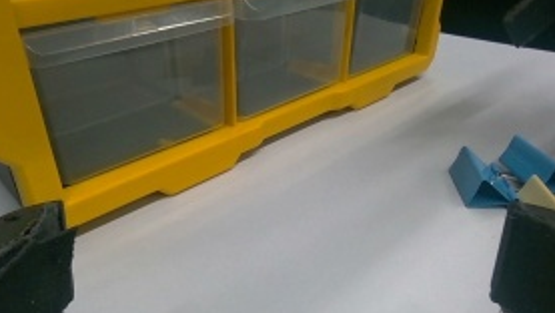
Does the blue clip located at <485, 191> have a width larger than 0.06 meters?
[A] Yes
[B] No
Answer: B
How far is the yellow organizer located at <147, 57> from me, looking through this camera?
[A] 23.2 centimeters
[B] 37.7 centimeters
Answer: A
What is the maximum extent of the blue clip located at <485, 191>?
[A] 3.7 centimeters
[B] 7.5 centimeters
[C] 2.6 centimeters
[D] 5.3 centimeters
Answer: A
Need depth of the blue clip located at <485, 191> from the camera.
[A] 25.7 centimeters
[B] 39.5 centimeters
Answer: A
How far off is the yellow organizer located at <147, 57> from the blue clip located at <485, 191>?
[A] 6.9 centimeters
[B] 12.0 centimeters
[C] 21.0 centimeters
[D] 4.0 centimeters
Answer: C
